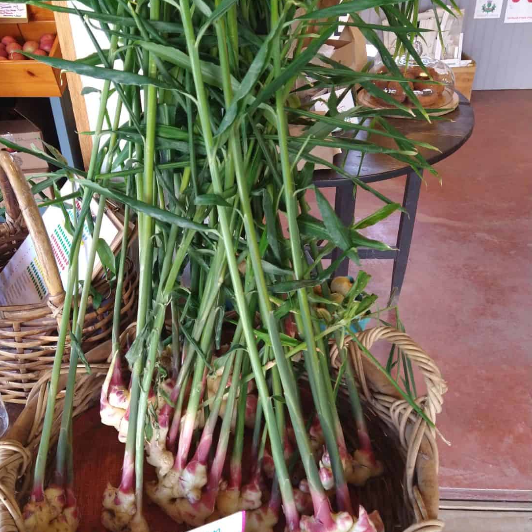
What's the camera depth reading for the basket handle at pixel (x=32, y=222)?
~1.22 m
